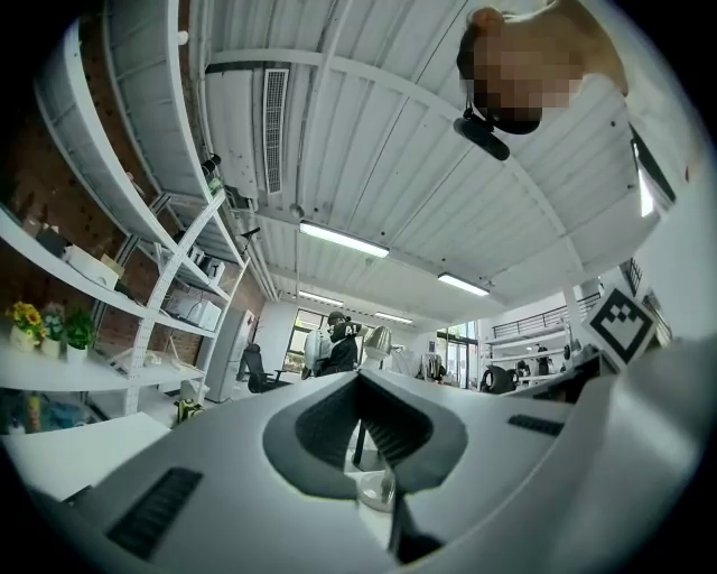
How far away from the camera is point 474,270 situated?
274.7 centimetres

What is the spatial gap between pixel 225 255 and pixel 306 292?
285.6cm

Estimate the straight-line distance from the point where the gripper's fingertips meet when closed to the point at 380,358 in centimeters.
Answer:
24.9

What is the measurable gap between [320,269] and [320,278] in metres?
0.45

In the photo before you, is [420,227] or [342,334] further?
[420,227]

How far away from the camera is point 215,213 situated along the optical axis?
0.98 m

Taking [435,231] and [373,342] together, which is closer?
[373,342]

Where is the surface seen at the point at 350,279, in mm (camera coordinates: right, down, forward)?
(-244, -182, 3885)

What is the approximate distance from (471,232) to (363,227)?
1527mm

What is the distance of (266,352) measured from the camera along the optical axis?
4279 mm

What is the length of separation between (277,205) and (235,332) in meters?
1.96

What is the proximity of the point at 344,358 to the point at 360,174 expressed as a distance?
193.1 cm

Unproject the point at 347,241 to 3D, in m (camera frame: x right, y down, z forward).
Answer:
(-0.160, -0.577, 2.068)

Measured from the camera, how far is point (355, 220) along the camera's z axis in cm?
227.7

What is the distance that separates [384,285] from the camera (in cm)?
385.0

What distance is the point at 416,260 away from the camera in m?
2.70

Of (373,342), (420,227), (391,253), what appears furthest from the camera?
(391,253)

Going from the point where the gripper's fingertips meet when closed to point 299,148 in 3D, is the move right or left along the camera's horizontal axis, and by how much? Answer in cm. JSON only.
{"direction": "left", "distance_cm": 65.1}

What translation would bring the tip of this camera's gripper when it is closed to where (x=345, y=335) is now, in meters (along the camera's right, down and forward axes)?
(-0.158, 0.430, 1.541)

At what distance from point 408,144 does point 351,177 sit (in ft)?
2.33

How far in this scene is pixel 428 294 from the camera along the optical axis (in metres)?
3.86

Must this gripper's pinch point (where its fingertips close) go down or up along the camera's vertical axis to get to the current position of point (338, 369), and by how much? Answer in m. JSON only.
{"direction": "down", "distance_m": 0.719}

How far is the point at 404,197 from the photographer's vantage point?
1824 millimetres

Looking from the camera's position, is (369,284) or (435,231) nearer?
(435,231)

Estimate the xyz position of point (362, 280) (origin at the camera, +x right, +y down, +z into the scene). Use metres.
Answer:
(0.041, -0.155, 3.847)

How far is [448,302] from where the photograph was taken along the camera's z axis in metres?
4.04

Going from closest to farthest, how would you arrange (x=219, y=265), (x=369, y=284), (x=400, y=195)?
(x=219, y=265)
(x=400, y=195)
(x=369, y=284)
